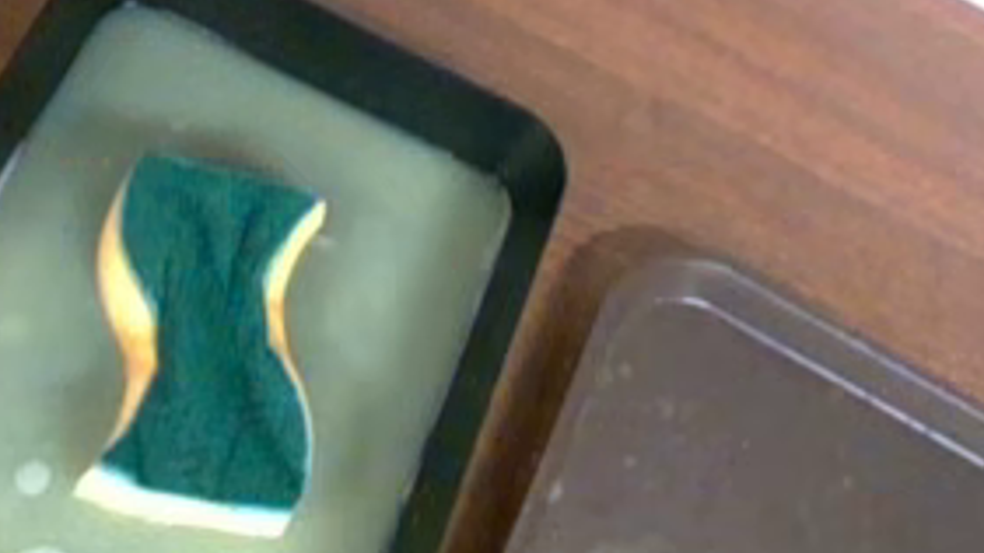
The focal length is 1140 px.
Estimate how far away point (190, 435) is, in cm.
34.9
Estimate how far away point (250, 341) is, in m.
0.363
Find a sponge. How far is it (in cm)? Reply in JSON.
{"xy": [204, 463], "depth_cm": 34.8}
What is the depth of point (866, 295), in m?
0.489
